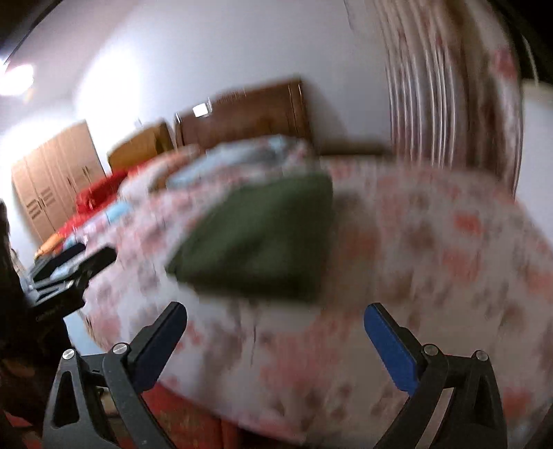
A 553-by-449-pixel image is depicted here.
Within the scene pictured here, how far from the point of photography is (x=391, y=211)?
319 mm

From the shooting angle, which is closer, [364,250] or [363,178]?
[364,250]

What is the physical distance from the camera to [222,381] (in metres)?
0.17

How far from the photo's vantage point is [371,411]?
121mm

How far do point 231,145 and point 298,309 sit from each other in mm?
1494

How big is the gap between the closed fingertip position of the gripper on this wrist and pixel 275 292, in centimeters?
10.1

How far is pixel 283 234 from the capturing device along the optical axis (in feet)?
0.74

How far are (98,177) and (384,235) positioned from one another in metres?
4.80

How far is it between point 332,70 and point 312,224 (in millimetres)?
1752

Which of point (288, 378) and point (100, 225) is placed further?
point (100, 225)

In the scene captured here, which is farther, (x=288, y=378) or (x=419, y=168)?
(x=419, y=168)

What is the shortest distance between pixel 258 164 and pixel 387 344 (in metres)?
1.25

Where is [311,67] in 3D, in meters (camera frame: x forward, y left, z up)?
(1.304, -0.298, 1.439)

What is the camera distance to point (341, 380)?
15.2cm

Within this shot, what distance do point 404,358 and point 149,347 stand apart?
103mm

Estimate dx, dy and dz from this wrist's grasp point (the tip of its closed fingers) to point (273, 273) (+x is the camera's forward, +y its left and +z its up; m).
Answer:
(0.077, 0.003, 0.005)

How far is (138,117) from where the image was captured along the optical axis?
216.7 cm

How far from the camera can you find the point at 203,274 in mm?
241

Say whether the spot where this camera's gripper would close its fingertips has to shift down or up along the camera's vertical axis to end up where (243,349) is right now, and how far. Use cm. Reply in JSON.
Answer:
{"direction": "down", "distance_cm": 7.5}

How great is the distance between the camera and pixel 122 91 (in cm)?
192.2

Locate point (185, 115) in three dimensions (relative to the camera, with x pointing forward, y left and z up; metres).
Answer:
(1.908, 0.999, 1.395)

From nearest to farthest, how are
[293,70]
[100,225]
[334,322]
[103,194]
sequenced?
1. [334,322]
2. [100,225]
3. [293,70]
4. [103,194]

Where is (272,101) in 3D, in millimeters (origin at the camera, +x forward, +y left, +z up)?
(1552, 26, 1216)

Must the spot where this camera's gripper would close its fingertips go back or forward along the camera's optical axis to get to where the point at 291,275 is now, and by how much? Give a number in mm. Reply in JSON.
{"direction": "forward", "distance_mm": 71}

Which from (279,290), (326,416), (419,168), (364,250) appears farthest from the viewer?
(419,168)

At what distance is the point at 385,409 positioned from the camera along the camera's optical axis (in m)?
0.12

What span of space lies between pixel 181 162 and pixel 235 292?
141.4 cm
